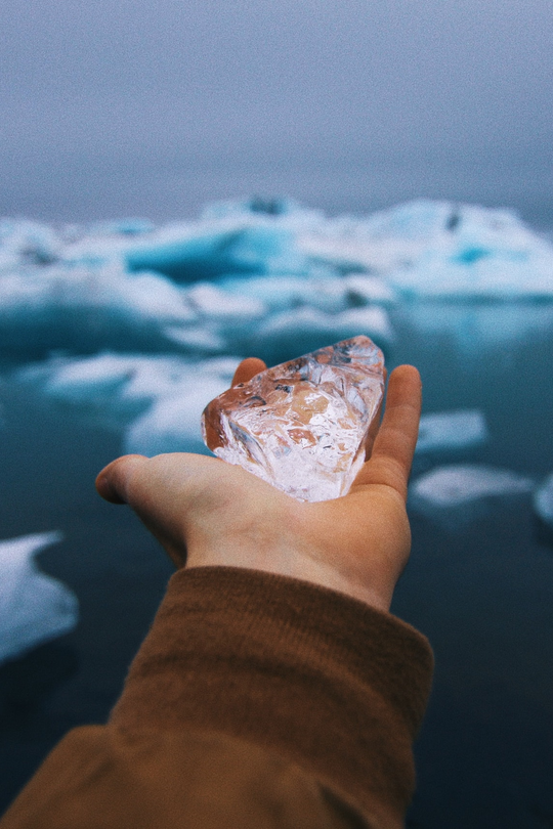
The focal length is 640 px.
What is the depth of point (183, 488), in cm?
19.4
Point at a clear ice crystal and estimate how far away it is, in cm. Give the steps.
Position in the image: (302, 420)
Edges: (222, 459), (382, 379)
Size in the image = √((382 − 222)² + (459 − 379)²) = 179 px
Actual size ≈ 7.0 cm
Distance = focal length × actual size ÷ size in the image = 640 × 7.0 ÷ 179 = 25.0 cm
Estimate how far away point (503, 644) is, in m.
0.368
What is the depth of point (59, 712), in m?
0.341
